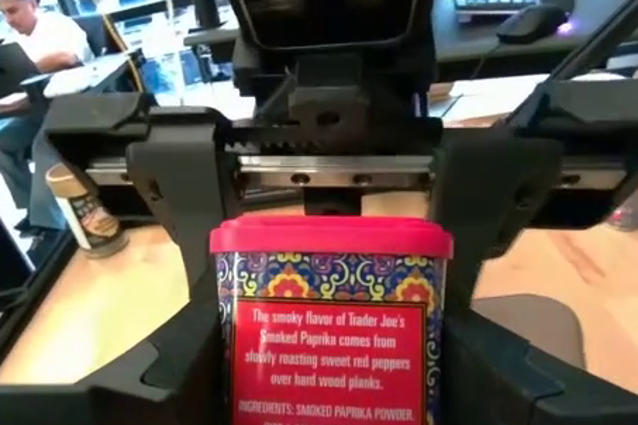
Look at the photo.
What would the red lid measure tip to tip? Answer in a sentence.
It's 4.4 cm long.

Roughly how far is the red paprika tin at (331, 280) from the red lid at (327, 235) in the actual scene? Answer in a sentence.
I get 0.8 cm.

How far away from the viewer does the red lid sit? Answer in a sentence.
Its depth is about 8.1 cm.

